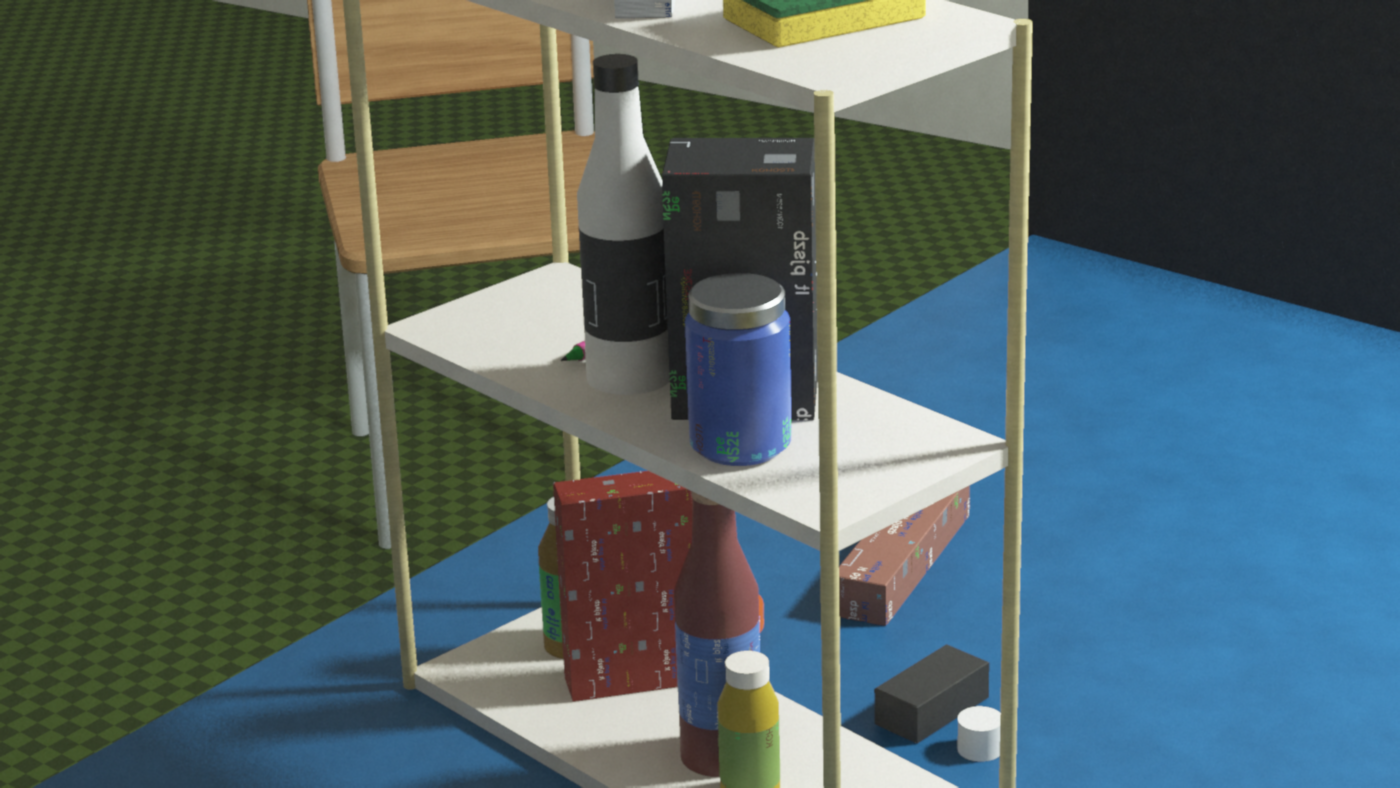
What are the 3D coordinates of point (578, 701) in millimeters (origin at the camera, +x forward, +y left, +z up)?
(2124, 92, -232)

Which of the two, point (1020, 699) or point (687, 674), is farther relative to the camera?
point (1020, 699)

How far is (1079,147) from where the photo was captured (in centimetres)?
288.1

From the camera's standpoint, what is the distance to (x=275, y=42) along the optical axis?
620.3cm

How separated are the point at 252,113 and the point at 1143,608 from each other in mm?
3834

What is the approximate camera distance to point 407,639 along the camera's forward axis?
215.5 centimetres

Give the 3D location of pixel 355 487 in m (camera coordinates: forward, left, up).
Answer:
(4.258, 0.522, -0.142)

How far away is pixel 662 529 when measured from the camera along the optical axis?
2077 mm

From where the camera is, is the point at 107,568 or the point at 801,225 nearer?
the point at 801,225

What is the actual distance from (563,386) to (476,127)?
377.7 centimetres

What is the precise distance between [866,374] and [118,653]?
155.4cm

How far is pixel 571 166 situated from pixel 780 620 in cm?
200.3

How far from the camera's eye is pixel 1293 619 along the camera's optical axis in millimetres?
2229

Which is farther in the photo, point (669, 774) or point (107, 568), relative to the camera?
point (107, 568)

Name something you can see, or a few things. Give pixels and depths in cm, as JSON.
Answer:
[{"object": "bottle", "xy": [748, 725], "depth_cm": 195.4}, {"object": "jar", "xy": [738, 369], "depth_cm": 179.5}]

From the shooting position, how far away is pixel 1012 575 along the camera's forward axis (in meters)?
1.885

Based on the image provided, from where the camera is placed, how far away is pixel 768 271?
1844mm

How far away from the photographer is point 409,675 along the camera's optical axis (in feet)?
7.114
